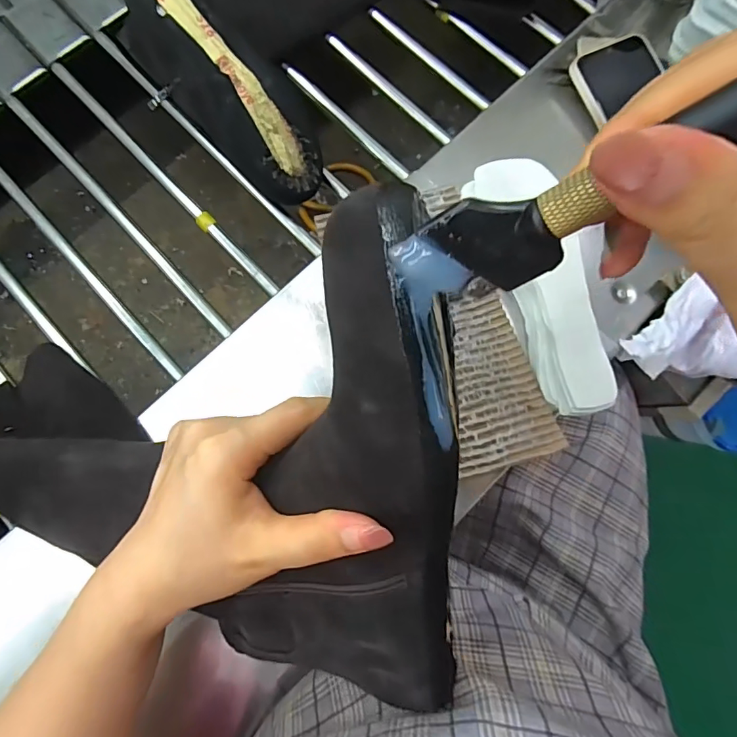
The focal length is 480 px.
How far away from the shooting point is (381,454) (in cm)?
17.9

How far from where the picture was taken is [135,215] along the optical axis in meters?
0.66

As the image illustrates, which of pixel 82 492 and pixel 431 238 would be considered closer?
pixel 431 238

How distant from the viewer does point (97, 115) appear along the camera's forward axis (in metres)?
0.48

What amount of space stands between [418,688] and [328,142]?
2.211ft

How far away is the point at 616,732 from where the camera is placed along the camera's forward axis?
0.29 metres

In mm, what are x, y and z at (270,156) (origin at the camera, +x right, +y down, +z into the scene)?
(-99, -210, 457)

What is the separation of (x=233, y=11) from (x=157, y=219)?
290mm

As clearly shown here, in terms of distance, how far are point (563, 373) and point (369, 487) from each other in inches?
10.88

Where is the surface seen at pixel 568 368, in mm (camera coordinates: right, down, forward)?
(156, -2, 415)

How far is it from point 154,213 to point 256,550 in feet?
2.05

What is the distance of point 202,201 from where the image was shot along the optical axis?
0.68 m

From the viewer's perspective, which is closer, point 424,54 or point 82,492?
point 82,492

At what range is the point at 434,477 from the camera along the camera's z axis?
187 millimetres

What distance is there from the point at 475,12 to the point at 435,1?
49 millimetres

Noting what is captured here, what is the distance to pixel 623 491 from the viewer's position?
0.49 meters

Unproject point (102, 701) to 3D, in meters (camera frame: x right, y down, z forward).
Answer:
(-0.132, 0.163, 0.227)

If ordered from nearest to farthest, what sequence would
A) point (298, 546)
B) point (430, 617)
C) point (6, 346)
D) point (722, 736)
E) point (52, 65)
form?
point (298, 546) → point (430, 617) → point (52, 65) → point (6, 346) → point (722, 736)

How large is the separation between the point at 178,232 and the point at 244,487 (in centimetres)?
57.8

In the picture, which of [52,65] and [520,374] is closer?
[520,374]

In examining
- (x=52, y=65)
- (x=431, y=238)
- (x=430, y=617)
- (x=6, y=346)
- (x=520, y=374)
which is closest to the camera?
(x=431, y=238)

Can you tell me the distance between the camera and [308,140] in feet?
1.56

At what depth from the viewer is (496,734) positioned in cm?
24.5
